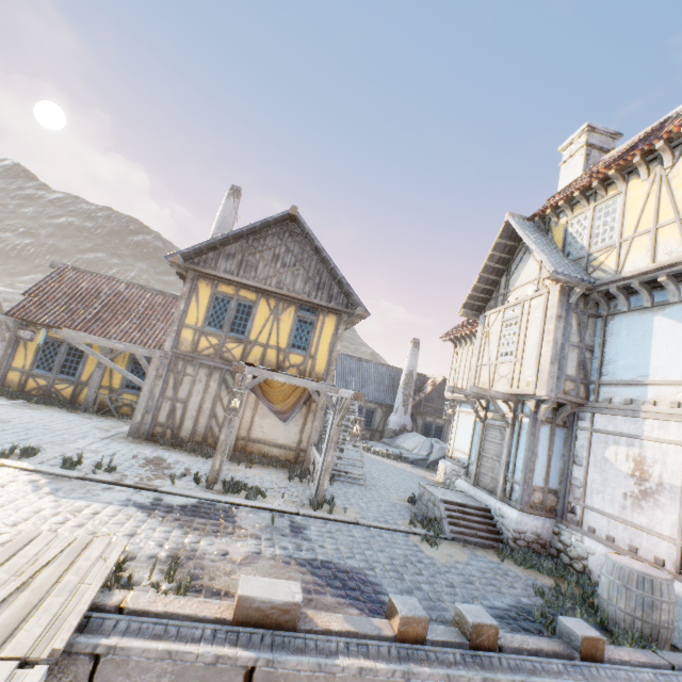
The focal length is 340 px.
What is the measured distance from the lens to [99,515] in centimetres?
568

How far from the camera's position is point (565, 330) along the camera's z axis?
29.1 ft

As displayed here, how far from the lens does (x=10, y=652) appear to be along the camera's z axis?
8.83 ft

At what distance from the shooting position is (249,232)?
39.8ft

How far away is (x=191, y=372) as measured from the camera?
1171 cm

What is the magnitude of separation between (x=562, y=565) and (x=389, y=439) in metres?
15.3

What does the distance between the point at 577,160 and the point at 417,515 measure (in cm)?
1407

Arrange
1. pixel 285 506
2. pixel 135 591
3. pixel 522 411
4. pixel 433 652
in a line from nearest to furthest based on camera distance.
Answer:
pixel 135 591
pixel 433 652
pixel 285 506
pixel 522 411

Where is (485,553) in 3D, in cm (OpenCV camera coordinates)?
(342, 504, 808)

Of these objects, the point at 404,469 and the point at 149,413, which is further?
the point at 404,469

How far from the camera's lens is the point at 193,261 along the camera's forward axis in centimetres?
1183

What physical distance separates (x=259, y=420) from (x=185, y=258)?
6.14m

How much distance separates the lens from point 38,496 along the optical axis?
5.85m

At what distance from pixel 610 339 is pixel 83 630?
435 inches

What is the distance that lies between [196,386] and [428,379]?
19.1 meters

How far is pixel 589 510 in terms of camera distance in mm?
7984

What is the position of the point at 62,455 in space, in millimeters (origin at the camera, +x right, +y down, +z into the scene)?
(-6091, 2504, 7453)

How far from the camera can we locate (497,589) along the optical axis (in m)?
6.34

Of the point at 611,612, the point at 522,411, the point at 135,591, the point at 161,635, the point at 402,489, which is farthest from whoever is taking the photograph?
the point at 402,489

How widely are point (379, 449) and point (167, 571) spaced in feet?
56.8

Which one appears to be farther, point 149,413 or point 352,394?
point 149,413

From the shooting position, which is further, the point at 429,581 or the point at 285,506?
the point at 285,506

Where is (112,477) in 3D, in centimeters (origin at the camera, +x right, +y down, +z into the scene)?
(-485, 291, 723)
